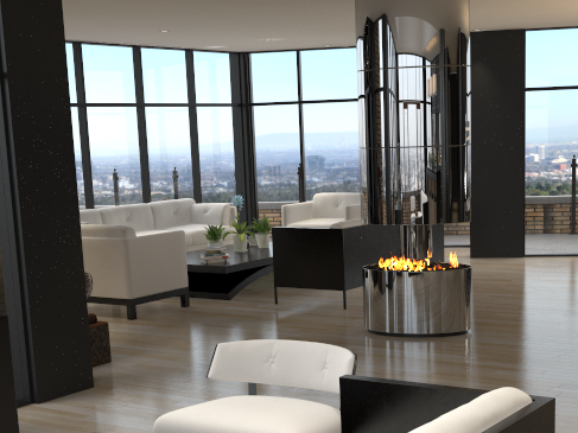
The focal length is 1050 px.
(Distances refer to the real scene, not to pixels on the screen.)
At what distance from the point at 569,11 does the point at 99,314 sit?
5.65 m

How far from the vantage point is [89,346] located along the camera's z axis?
22.9ft

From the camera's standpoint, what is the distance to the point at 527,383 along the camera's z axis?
6.58 meters

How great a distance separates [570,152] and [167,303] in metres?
5.44

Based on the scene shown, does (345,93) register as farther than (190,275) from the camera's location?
Yes

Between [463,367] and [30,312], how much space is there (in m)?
2.90

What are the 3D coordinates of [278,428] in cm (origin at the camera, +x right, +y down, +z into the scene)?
(-4, 87, 423)

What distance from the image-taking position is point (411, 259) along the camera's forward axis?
8304 millimetres

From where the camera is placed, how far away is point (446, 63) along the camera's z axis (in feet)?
26.4

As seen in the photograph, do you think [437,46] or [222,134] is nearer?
[437,46]

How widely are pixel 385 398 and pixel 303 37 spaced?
31.6 feet

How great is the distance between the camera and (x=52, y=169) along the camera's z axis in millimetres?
6723

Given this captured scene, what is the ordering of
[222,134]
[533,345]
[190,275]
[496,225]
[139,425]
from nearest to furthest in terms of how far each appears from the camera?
[139,425] → [533,345] → [190,275] → [496,225] → [222,134]

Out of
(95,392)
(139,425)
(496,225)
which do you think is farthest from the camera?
(496,225)

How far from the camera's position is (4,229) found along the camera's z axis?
21.4 feet

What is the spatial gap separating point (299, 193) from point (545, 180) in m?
3.58

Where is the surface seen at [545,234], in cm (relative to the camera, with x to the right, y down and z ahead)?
(318, 22, 1300)

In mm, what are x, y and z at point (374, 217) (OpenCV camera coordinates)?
(674, 13, 8301)

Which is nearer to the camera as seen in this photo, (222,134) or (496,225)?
(496,225)

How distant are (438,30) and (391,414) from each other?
4.87 metres

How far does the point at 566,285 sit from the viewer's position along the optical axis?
10.6 m

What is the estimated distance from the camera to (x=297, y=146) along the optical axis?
14.9 meters

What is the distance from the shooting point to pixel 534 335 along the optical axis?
8129mm
